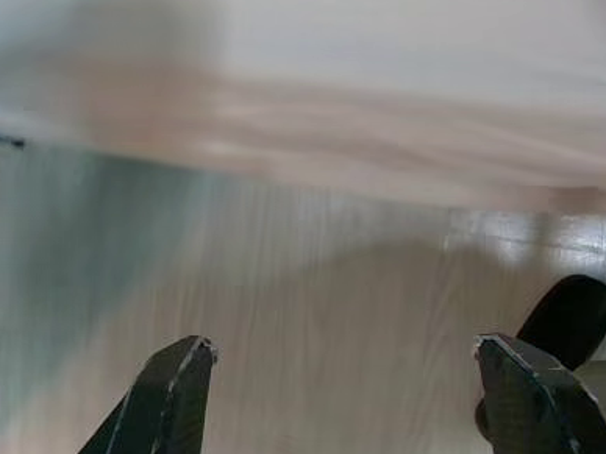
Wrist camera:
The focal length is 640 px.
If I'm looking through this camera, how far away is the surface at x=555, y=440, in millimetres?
About 80 millimetres
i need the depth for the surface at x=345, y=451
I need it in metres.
About 0.651 metres
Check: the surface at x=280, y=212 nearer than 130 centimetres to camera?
Yes
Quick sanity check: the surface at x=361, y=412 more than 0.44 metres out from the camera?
Yes
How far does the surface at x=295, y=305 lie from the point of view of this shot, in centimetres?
About 64.8 centimetres
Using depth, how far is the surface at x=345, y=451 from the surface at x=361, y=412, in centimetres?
About 4.6 centimetres
